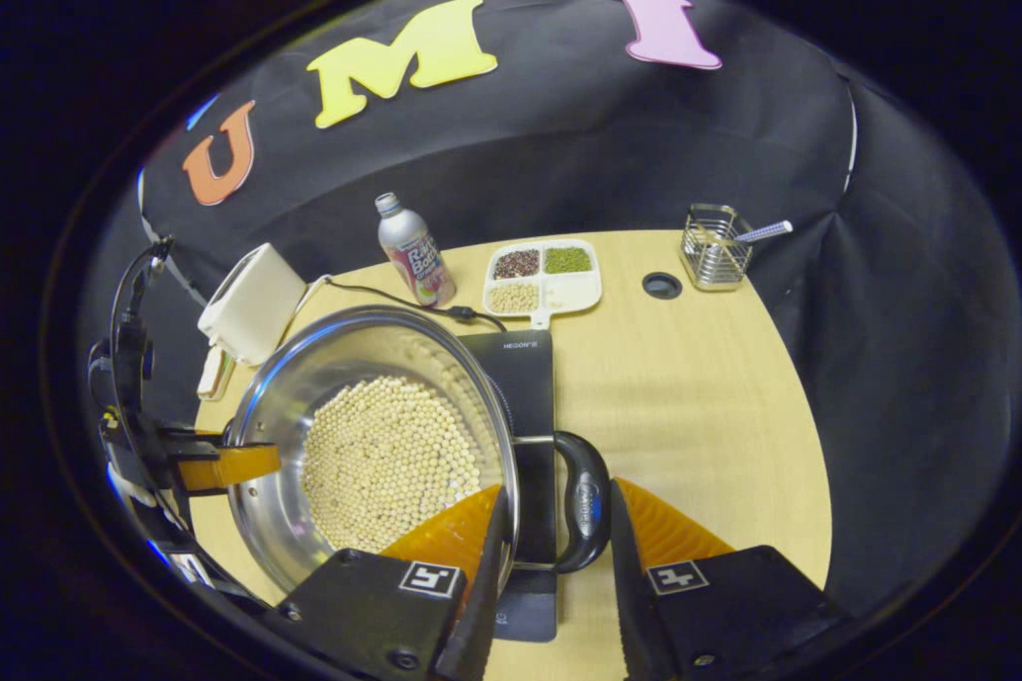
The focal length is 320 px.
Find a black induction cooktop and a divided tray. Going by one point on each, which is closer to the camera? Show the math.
Black induction cooktop: at (527, 371), depth ≈ 29.3 cm
Divided tray: at (542, 277), depth ≈ 42.0 cm
Depths: 29.3 < 42.0
Closer to the camera: black induction cooktop
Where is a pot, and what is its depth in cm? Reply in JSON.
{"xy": [282, 395], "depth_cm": 20.6}
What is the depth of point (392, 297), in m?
0.458
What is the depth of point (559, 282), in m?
0.409
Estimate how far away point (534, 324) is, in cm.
36.9
